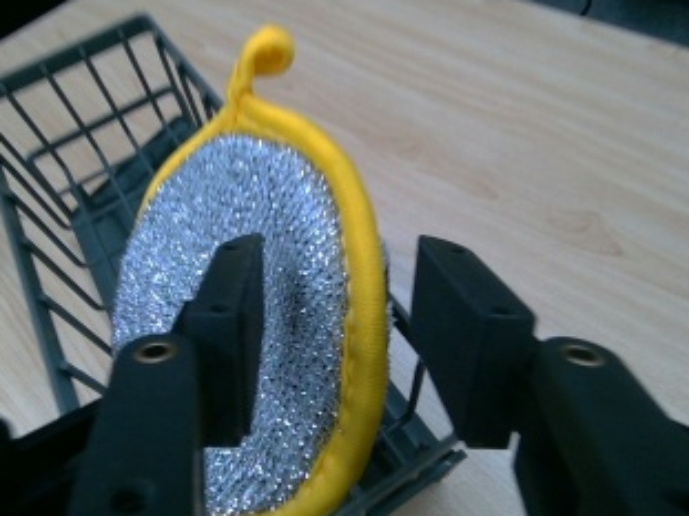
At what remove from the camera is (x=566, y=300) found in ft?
0.792

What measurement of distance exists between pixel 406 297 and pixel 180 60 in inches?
6.01

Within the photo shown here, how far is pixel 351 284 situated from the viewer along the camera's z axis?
0.112 metres

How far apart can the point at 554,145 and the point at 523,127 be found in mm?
22

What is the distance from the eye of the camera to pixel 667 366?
0.728 ft

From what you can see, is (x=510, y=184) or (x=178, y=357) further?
(x=510, y=184)

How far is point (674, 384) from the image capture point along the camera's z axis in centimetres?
21.8

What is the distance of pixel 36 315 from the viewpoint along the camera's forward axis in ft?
0.439

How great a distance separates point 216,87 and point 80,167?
0.368 feet

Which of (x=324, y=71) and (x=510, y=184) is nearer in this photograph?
(x=510, y=184)

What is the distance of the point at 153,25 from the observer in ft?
0.706

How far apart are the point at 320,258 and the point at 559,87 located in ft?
0.904

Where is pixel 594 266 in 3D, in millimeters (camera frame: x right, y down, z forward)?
(123, 4, 251)

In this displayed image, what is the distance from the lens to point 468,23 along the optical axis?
370 millimetres

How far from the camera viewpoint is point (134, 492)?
0.046 metres

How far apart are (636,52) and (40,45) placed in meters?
0.465

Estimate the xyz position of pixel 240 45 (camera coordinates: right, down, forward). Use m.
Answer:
(-0.083, -0.169, 0.375)

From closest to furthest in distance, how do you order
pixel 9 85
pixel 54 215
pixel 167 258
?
pixel 167 258 < pixel 9 85 < pixel 54 215

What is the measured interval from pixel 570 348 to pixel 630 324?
0.614ft

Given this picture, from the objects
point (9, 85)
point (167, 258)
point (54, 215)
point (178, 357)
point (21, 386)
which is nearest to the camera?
point (178, 357)

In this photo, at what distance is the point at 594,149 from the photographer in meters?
0.293

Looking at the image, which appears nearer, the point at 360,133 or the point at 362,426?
the point at 362,426

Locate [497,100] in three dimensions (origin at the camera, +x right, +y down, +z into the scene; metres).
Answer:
(0.098, -0.102, 0.322)
